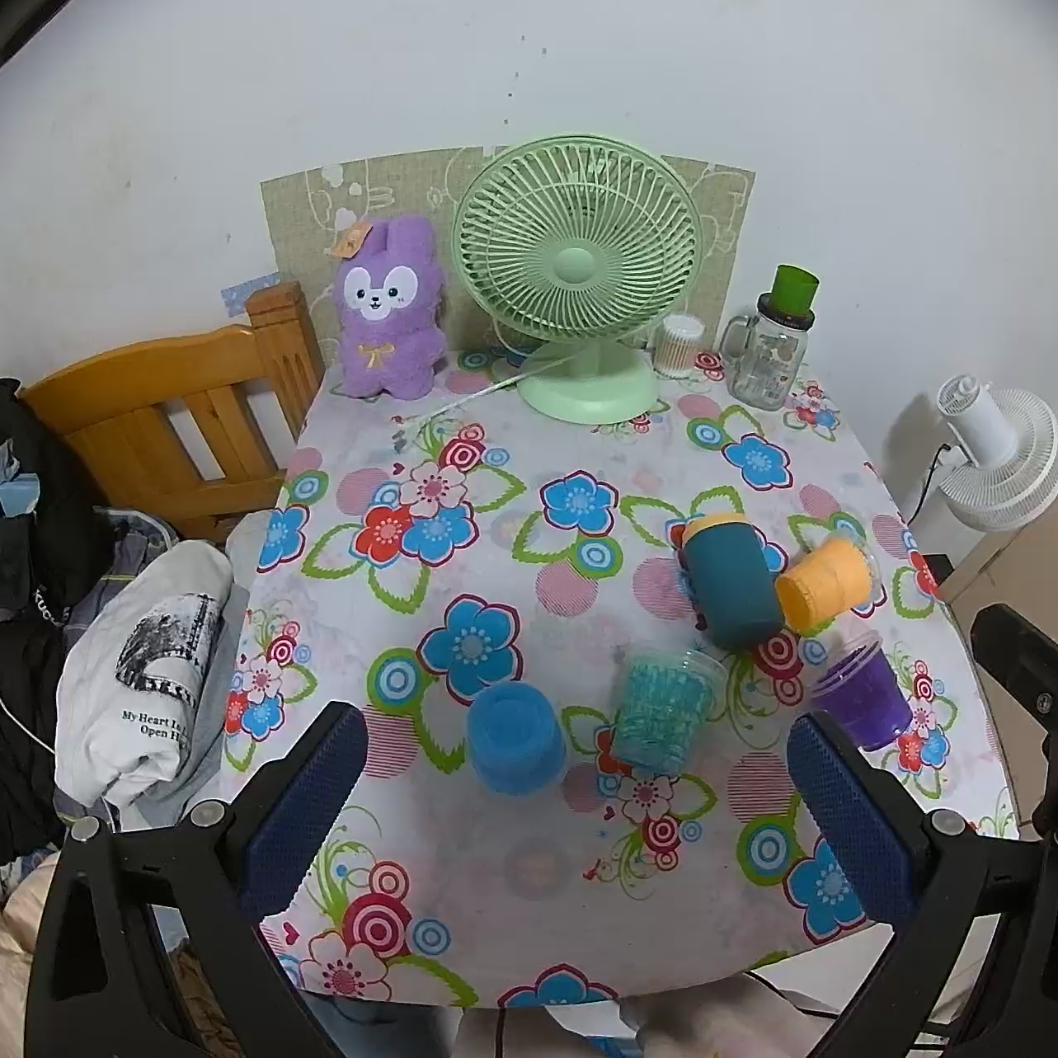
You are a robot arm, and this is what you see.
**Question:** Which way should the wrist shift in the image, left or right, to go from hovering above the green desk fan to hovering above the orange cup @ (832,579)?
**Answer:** Right

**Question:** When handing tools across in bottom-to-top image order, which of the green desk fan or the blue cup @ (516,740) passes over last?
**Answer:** The green desk fan

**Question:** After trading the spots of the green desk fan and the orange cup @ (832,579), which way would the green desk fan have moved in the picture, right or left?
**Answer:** Right

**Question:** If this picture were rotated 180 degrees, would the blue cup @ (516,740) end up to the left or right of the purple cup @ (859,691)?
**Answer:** Right

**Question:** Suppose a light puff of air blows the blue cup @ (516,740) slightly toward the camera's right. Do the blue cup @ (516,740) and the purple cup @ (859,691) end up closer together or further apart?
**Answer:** Closer together

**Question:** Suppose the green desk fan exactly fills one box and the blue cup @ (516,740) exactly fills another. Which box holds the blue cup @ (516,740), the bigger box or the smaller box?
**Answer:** The smaller box

